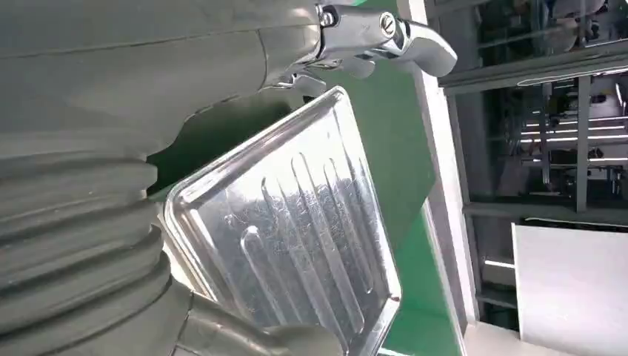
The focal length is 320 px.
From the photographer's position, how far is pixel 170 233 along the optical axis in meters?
0.20

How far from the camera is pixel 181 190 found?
20.9 cm

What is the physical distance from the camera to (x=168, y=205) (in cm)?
20.2

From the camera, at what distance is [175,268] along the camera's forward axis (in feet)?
0.69

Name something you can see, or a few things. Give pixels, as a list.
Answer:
- steel tray [296, 245]
